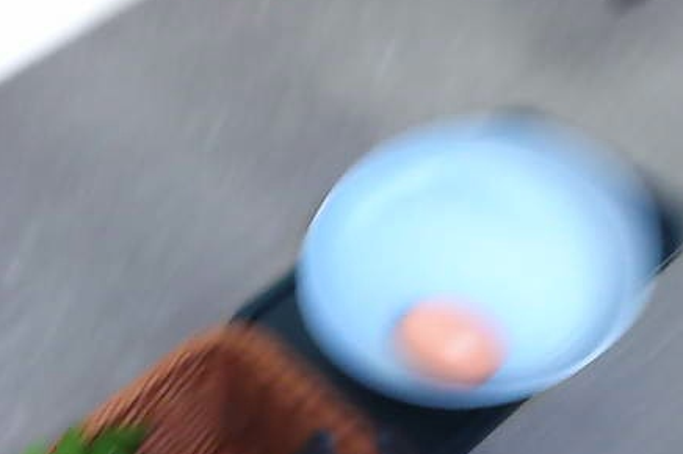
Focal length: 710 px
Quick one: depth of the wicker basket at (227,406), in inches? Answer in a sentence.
From the viewpoint of this photo, the wicker basket at (227,406) is 15.6 in away.
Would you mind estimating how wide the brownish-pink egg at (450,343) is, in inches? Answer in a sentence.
The brownish-pink egg at (450,343) has a width of 2.4 in.
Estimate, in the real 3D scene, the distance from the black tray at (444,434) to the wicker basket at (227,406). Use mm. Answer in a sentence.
Going straight from the black tray at (444,434) to the wicker basket at (227,406) covers 121 mm.
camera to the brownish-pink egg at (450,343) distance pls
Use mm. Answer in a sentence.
Relative to the camera, the brownish-pink egg at (450,343) sits at a depth of 386 mm.
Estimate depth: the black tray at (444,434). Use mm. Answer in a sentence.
The z-distance from the camera to the black tray at (444,434) is 392 mm.
